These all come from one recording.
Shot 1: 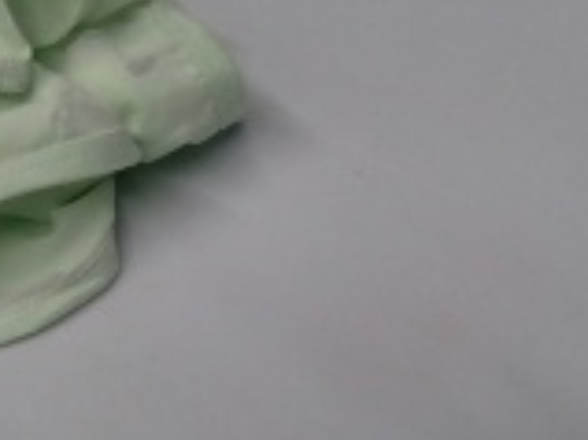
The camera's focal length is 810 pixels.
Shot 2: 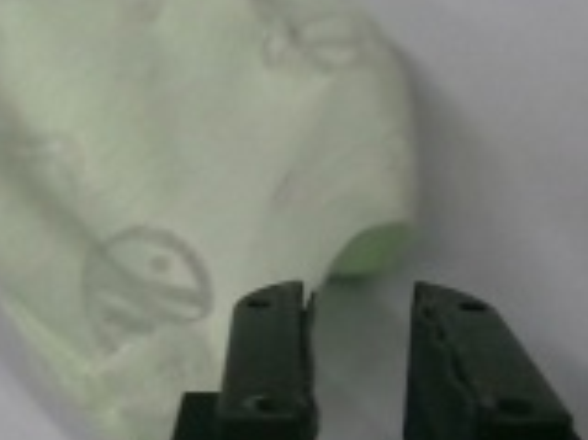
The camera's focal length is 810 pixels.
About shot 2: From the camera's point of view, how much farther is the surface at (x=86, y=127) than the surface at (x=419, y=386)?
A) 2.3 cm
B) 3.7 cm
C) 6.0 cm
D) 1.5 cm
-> B
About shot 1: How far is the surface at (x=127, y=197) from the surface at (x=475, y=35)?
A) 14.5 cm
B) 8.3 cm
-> A
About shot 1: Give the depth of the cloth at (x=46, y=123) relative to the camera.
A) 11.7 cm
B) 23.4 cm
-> B
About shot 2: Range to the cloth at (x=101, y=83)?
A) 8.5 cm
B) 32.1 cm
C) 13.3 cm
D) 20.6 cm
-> C
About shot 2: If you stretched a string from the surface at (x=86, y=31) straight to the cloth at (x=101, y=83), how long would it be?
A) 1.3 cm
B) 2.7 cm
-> A
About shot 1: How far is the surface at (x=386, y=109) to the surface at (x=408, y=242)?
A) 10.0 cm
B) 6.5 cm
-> B
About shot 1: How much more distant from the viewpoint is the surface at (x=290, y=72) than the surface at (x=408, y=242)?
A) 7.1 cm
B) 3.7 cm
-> A
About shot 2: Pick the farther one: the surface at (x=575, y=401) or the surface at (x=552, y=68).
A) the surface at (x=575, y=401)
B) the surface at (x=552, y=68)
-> B
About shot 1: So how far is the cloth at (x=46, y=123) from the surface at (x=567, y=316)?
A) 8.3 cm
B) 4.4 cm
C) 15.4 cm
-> C
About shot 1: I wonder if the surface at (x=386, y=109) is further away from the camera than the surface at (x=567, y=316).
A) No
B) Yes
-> B
